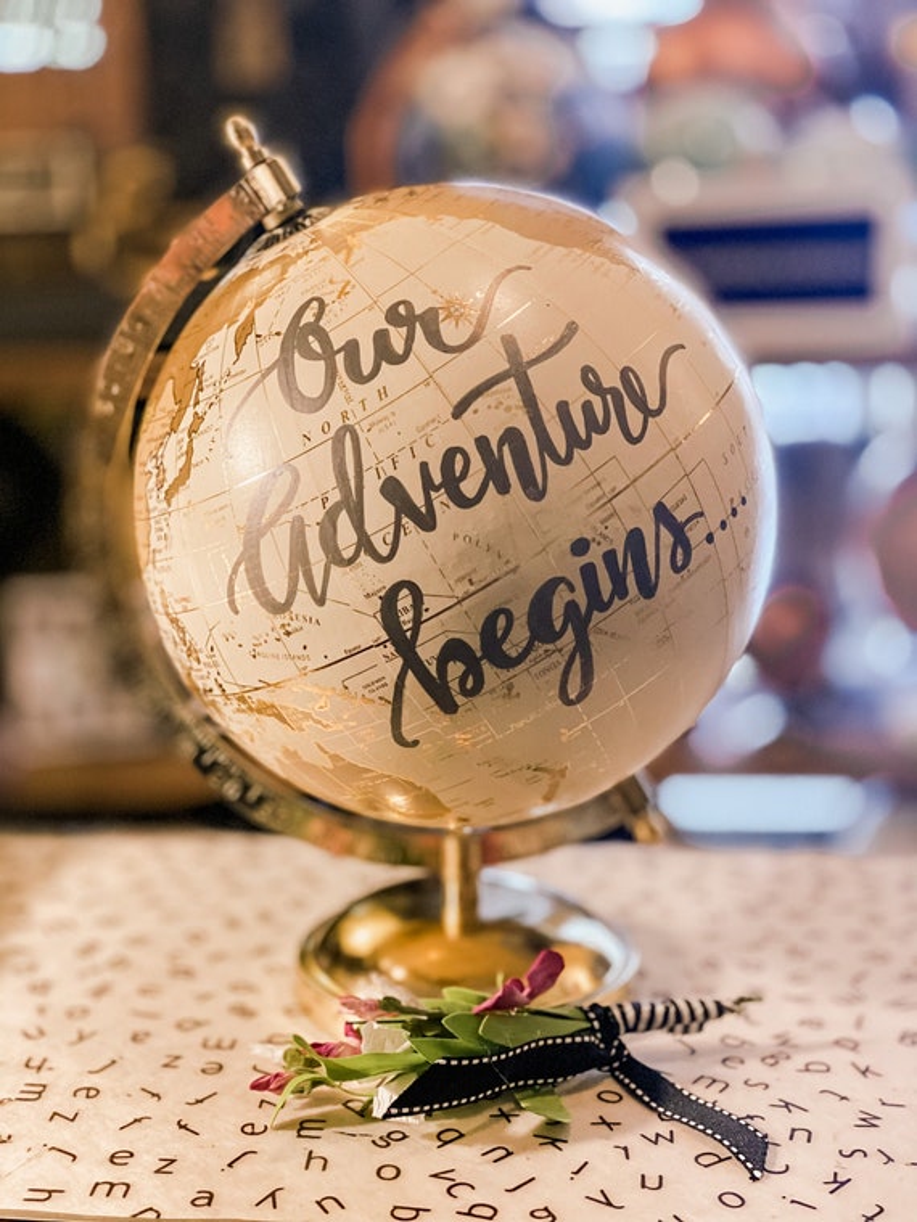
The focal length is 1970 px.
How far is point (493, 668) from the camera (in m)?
0.556
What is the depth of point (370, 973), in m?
0.633
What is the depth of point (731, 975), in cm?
66.8
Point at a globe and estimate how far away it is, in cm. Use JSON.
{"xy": [452, 508], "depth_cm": 54.5}
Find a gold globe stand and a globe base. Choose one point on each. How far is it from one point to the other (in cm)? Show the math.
Gold globe stand: at (457, 864), depth: about 64.9 cm
Globe base: at (457, 947), depth: about 63.9 cm
Offset across the image: about 2.6 cm
Depth offset = 64.9 - 63.9 = 1.0 cm
Straight-line distance = sqrt(offset across the image^2 + depth offset^2) = sqrt(2.6^2 + 1.0^2) = 2.8 cm
